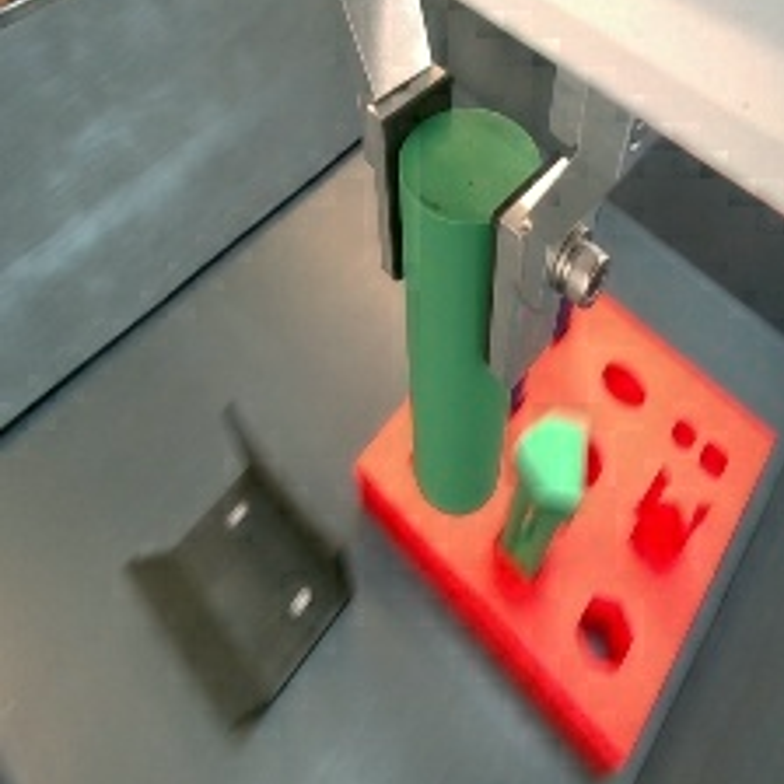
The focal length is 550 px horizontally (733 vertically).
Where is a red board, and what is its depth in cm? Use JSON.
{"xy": [596, 638], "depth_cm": 39.4}
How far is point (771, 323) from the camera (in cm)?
52.7
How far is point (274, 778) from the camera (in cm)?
36.1
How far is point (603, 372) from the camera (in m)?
0.45
